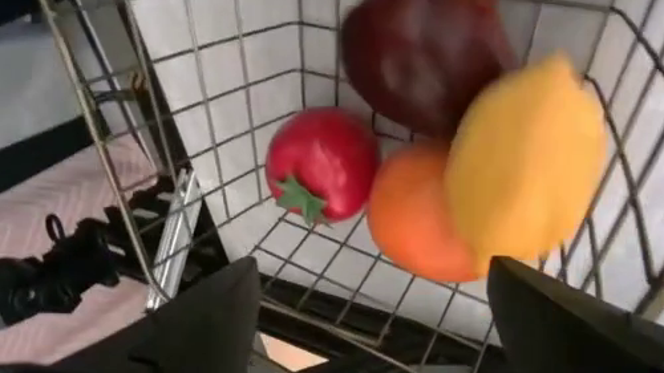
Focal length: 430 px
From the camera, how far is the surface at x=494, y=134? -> ~156 millimeters
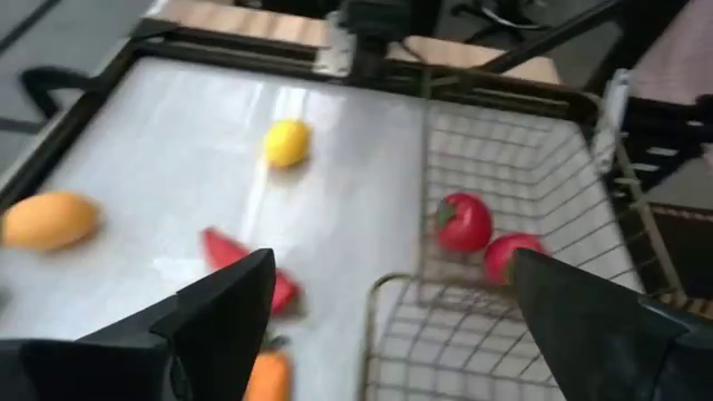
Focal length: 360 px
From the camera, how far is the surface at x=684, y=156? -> ~618 millimeters
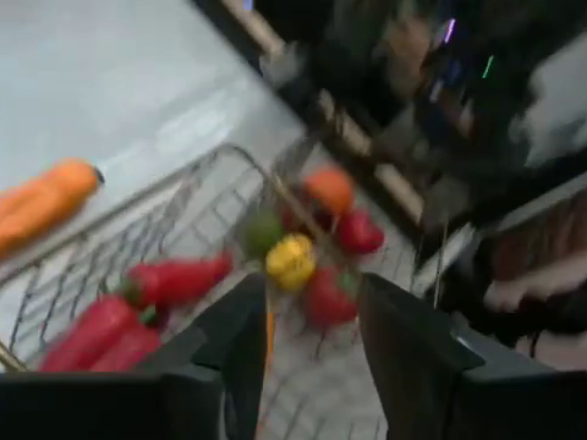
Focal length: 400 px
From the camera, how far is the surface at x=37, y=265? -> ~284 millimeters
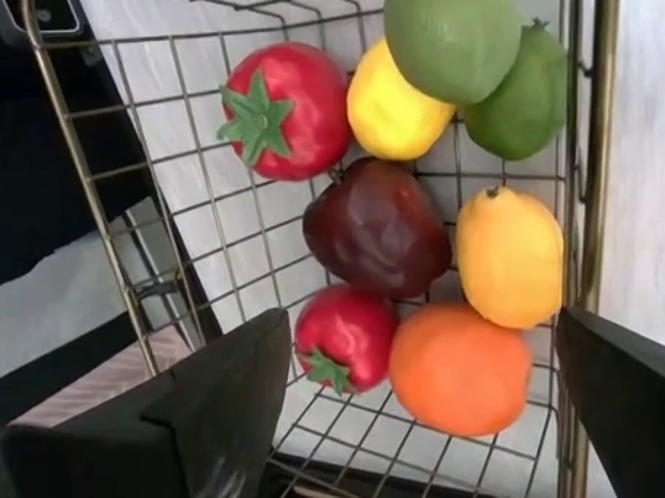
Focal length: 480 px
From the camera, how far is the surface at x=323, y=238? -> ~248 millimeters
